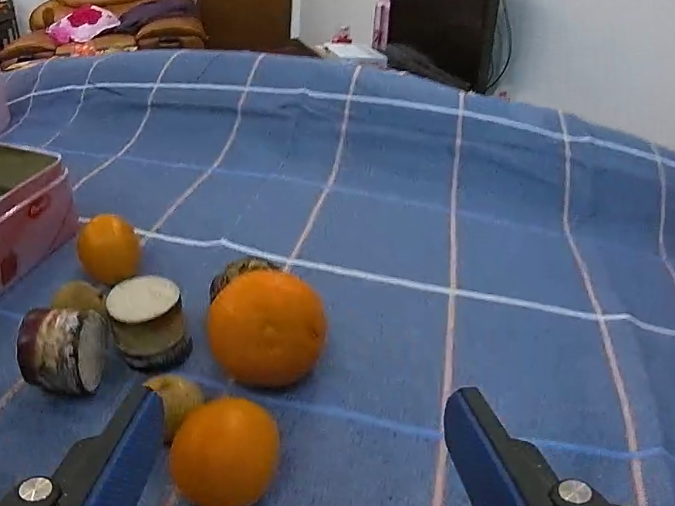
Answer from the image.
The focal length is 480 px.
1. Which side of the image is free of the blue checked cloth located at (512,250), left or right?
left
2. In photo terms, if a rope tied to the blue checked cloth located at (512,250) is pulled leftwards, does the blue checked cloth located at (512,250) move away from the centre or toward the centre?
toward the centre
